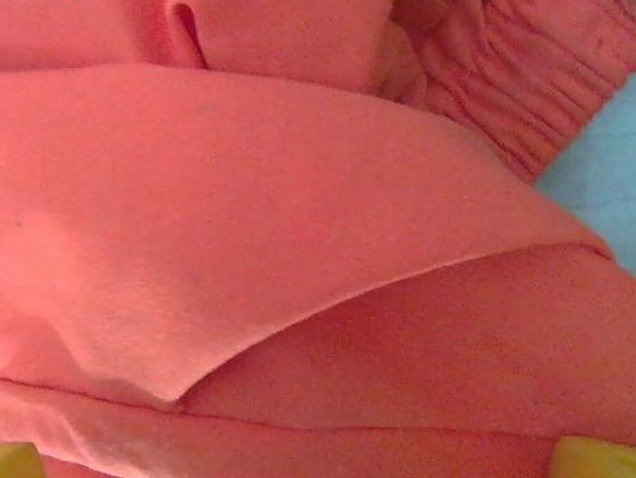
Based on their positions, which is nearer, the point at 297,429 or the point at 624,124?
the point at 297,429

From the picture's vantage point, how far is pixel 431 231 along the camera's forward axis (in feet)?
0.29

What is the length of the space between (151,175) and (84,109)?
2.1 centimetres

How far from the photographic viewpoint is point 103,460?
9.3cm

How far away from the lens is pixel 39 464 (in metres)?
0.09

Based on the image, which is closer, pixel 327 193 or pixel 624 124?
pixel 327 193

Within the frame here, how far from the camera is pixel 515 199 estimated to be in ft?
0.30

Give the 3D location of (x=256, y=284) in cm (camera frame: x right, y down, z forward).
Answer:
(-1.1, 0.8, 8.8)

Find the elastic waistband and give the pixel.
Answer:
[531,69]

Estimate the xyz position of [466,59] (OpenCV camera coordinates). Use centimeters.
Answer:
(3.6, -4.4, 13.2)

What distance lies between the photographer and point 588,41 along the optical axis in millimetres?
126

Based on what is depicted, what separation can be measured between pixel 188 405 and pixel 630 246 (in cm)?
11.4

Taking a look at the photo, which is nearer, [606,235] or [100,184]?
[100,184]

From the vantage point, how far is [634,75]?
0.13m

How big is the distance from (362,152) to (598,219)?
78 mm

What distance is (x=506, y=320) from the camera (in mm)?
92

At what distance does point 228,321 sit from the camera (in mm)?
87

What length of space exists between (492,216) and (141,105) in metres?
0.07
